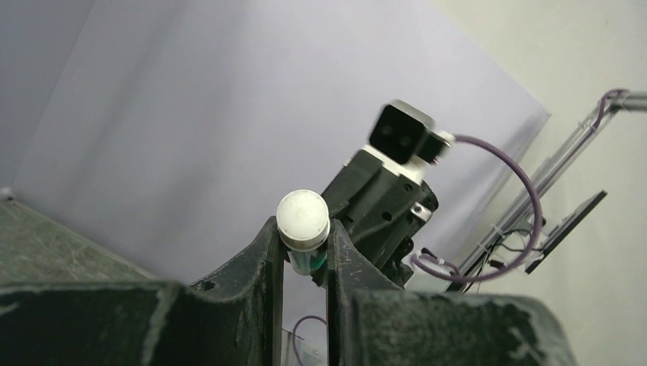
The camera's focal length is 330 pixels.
Looking at the picture, what's the actual width of the small white cap at (302, 211)? A rough figure will do.
17 mm
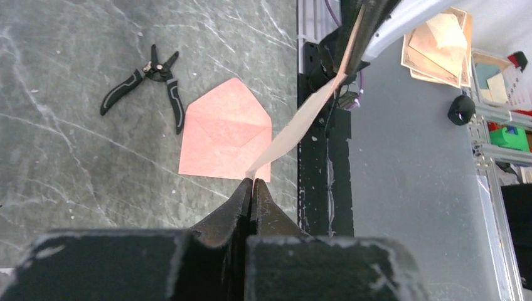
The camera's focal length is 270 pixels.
Looking at the picture, what's the actual width of the envelope at (228, 120)? A rough figure will do.
163 mm
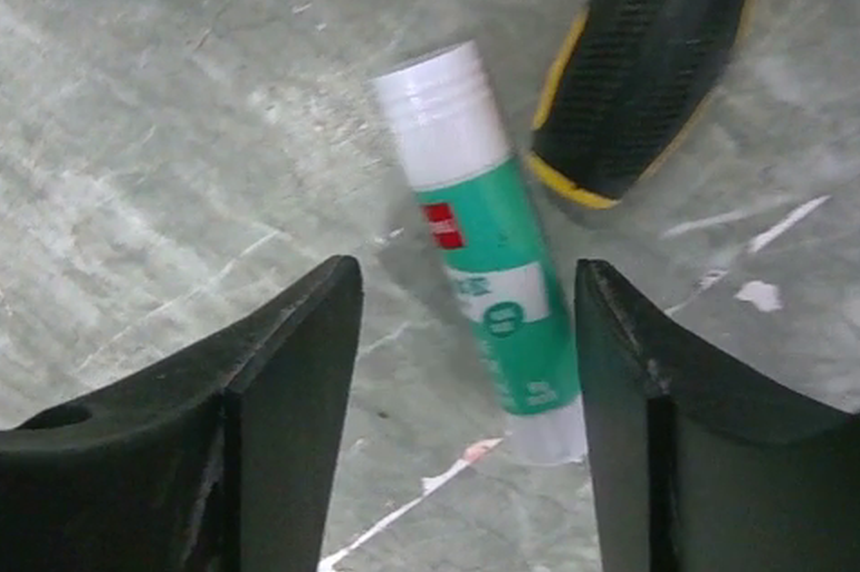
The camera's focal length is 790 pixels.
Looking at the picture, what's the actual width of the glue stick? A rough figure will do.
19 mm
